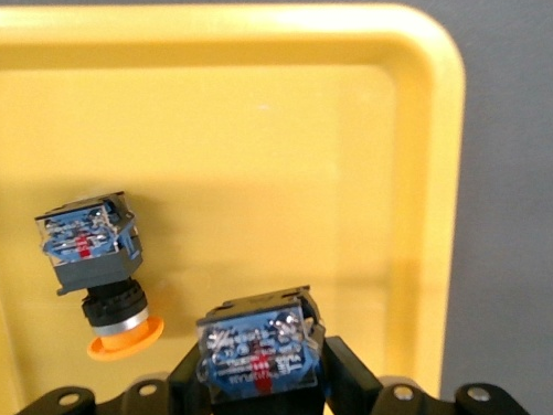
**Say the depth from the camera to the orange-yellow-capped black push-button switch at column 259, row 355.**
12.6 centimeters

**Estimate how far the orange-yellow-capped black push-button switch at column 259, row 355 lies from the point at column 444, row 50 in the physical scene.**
15.2 centimeters

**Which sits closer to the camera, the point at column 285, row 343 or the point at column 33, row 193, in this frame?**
The point at column 285, row 343

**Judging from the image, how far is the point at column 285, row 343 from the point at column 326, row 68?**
14.1 centimeters

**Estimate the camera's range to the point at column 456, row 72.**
18.9 centimeters

